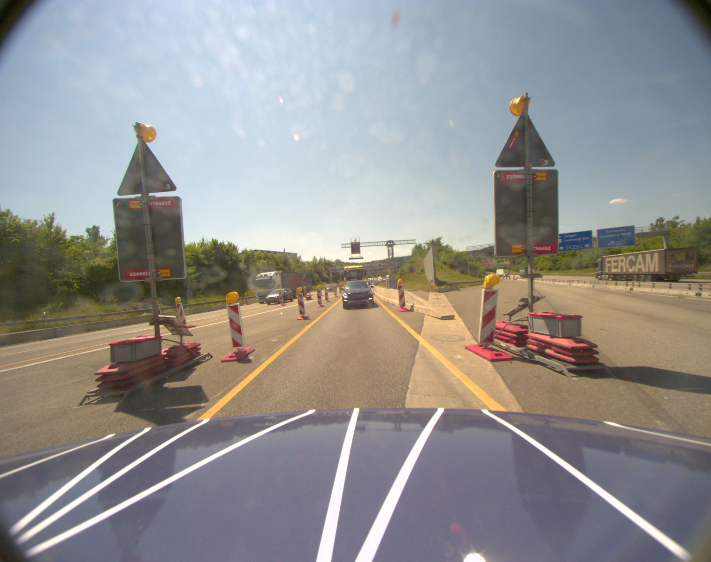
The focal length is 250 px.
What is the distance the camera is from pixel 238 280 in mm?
52153

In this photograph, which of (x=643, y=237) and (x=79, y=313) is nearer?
(x=79, y=313)

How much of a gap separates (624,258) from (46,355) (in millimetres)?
55833

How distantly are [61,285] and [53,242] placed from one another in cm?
587

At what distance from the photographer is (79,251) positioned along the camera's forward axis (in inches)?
1155

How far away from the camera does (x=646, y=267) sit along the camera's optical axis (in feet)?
103

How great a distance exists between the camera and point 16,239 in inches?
971

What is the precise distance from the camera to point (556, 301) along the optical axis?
1380 centimetres

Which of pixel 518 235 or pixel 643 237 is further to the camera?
pixel 643 237

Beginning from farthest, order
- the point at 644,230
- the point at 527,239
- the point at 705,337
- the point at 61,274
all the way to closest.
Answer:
the point at 644,230
the point at 61,274
the point at 705,337
the point at 527,239

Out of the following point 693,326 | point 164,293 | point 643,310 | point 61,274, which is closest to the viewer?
point 693,326

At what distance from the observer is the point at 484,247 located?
54.2 meters

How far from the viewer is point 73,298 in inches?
1054

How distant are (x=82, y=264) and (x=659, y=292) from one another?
5467 cm

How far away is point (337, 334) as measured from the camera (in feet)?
27.4

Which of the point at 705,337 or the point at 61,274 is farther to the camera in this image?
the point at 61,274

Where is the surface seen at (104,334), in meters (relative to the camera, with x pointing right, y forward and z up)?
(-13.72, 13.60, -2.79)

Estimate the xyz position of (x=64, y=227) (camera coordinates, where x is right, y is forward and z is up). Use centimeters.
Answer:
(-3499, 2989, 669)

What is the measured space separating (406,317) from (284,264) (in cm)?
6666

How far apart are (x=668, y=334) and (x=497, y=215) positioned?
5962 mm

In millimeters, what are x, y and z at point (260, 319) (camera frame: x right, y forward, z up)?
(-5503, 14285, -2036)

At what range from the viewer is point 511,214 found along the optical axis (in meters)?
4.59

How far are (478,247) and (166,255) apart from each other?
5887 centimetres
